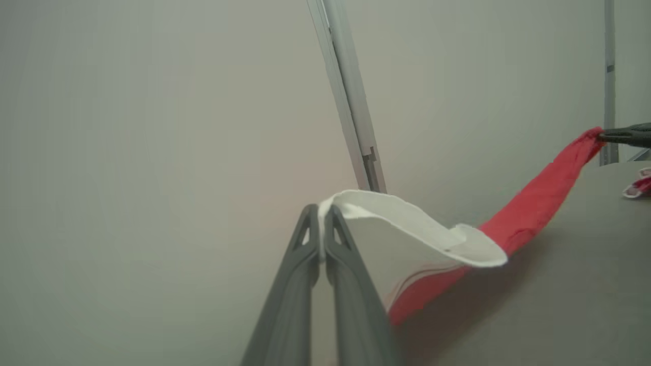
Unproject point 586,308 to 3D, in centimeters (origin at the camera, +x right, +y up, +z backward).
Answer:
(23.0, -10.2, -20.6)

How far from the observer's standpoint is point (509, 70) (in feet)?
2.148

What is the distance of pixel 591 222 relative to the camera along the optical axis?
1.024 ft

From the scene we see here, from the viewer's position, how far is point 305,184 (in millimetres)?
526

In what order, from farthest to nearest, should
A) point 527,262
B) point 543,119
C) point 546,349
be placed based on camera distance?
point 543,119
point 527,262
point 546,349

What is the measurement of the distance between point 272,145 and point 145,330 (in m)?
0.434

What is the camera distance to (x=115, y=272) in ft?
1.408

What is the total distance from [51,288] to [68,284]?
0.091 feet

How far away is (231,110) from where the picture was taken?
0.449 m

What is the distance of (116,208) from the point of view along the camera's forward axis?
0.413m

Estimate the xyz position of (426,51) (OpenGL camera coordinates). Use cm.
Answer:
(23.3, 32.9, -56.5)

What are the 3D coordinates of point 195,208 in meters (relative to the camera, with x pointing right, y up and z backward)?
(-0.242, -0.028, -0.457)

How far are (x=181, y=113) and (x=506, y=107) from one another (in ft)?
2.611

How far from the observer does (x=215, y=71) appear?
1.403 ft

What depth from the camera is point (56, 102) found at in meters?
0.357

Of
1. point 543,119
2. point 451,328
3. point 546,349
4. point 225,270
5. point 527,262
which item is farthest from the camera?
point 543,119

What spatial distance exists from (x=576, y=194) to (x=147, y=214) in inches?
28.62

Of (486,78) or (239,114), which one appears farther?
(486,78)

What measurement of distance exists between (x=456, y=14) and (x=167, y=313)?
0.906 m

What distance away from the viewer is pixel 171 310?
1.556 feet

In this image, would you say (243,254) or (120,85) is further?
(243,254)

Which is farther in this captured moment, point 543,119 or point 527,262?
point 543,119

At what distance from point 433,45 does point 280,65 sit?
1.192ft
